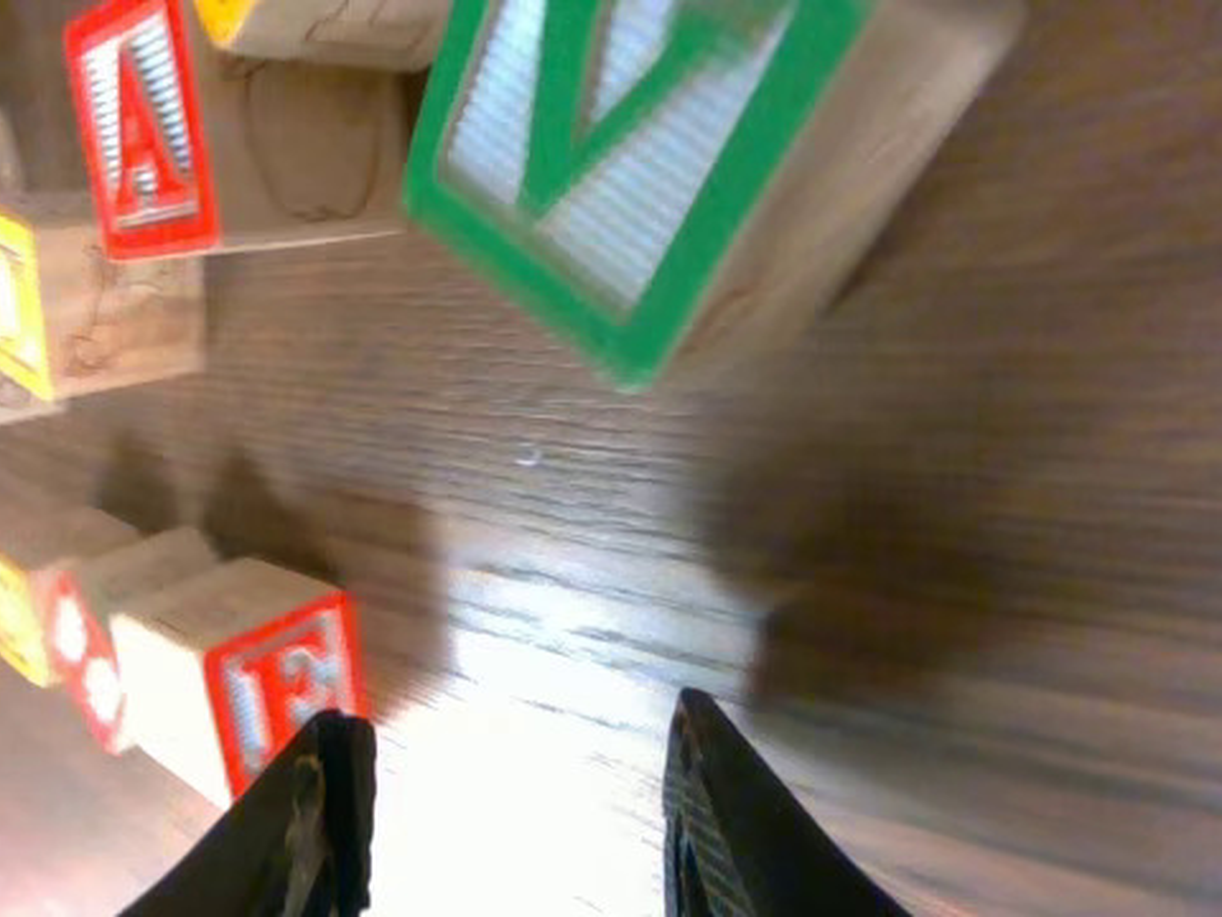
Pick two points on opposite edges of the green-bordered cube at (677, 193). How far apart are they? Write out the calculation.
Physical size ≈ 4.2 cm
Endpoints: (406, 193), (899, 193)
Apparent size = 899 - 406 = 493 px
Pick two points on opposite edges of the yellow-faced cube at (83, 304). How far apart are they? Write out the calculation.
Physical size ≈ 3.4 cm
Endpoints: (75, 195), (91, 391)
Apparent size = √((91 - 75)² + (391 - 195)²) = 197 px
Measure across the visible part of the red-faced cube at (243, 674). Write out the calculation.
Physical size ≈ 4.7 cm
Endpoints: (130, 728), (354, 623)
Apparent size = √((354 - 130)² + (728 - 623)²) = 247 px
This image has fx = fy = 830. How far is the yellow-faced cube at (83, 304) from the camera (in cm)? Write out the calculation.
Distance from the camera = focal length × physical size / apparent size = 830 × 3.4 / 197 = 14.3 cm
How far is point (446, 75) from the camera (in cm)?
6.6
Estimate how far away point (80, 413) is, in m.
0.210
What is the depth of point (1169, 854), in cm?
7.3
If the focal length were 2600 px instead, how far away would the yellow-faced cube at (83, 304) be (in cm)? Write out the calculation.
Distance from the camera = focal length × physical size / apparent size = 2600 × 3.4 / 197 = 44.9 cm
